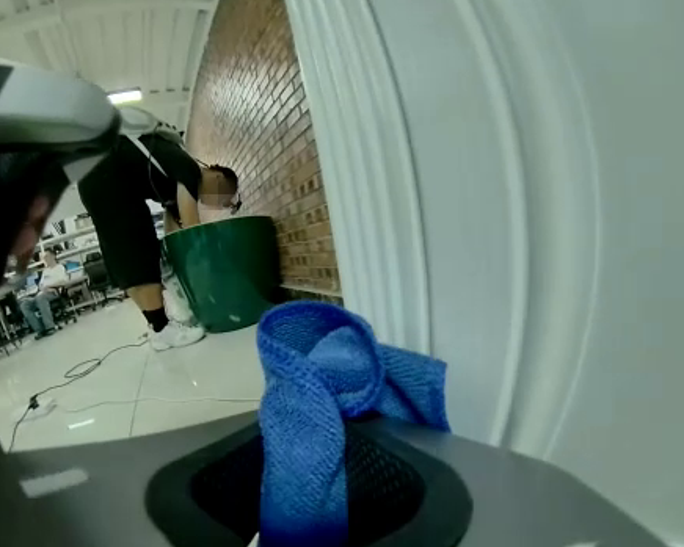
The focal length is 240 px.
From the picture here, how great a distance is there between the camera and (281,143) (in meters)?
1.024

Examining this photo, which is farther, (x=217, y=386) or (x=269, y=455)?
(x=217, y=386)

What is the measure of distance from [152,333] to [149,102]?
396.3cm

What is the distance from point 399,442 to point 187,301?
131.4 cm

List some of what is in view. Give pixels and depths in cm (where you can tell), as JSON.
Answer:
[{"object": "cloth", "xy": [320, 414], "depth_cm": 7.5}, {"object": "white cabinet", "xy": [562, 209]}]

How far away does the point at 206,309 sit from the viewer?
103.7 centimetres

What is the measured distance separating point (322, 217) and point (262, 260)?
40.9cm

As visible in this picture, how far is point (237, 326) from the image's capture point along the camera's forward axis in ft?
3.573

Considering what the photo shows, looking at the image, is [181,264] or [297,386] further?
[181,264]

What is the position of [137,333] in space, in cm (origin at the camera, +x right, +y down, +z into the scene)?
(-129.2, 35.9, 115.3)

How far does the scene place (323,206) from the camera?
2.973 feet

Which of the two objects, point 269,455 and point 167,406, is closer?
point 269,455

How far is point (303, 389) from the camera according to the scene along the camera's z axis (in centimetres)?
7.8

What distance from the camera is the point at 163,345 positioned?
914 millimetres

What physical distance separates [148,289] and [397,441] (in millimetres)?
1209

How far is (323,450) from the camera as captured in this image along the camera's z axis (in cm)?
6.9

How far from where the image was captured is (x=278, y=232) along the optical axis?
1.287 m

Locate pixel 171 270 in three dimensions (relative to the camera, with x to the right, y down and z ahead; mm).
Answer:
(-843, -30, 1009)
